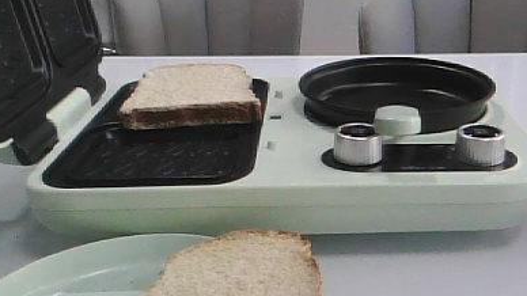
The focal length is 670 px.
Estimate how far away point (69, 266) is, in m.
0.42
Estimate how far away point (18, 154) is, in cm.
45.0
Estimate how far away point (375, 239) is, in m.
0.48
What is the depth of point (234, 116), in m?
0.53
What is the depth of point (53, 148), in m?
0.48
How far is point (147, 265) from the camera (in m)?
0.43
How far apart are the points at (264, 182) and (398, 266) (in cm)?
10.7
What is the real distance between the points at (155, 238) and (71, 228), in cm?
5.4
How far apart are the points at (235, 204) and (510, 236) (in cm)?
20.2
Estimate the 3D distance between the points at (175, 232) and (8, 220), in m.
0.17
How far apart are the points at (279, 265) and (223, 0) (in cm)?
153.8
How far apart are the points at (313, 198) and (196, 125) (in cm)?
14.7
